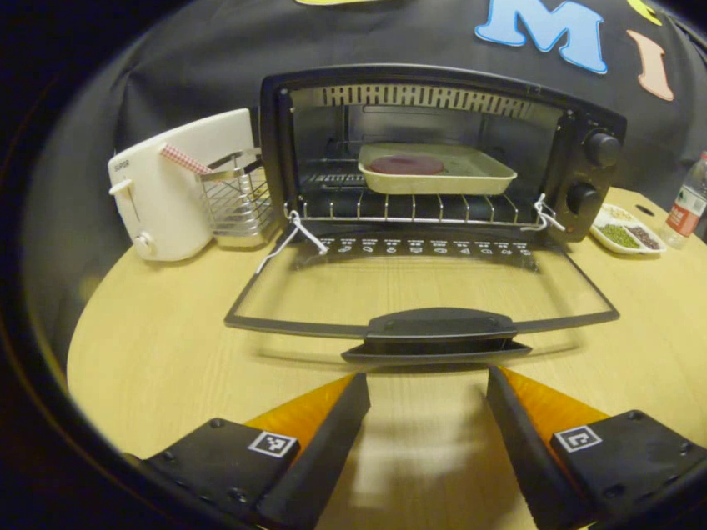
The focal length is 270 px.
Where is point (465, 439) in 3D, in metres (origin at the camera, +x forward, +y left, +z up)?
(0.119, -0.059, -0.123)

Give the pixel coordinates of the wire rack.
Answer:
[419,207]

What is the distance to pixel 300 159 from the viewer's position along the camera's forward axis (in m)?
0.256

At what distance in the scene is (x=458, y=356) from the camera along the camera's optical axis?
0.145 m

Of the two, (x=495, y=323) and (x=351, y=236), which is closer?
(x=495, y=323)

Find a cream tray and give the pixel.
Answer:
(436, 167)

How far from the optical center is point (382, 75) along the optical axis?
158 millimetres

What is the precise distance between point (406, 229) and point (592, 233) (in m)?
0.284

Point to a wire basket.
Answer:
(237, 202)

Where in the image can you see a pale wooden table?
[161,353]

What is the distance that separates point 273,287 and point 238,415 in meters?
0.143

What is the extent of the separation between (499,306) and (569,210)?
0.145m

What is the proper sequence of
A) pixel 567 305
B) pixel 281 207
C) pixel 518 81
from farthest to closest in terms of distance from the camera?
pixel 281 207
pixel 567 305
pixel 518 81

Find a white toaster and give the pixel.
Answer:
(165, 186)

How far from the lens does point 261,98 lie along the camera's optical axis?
18.5cm

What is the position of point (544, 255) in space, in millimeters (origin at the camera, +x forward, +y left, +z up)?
(251, -219, 12)

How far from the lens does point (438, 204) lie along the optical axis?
9.72 inches

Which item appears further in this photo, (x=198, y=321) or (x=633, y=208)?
(x=633, y=208)

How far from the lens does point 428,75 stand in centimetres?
15.1

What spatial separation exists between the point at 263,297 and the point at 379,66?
250 millimetres

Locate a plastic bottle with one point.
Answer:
(688, 202)

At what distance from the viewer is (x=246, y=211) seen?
0.288 meters

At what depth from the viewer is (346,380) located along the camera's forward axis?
0.138 meters
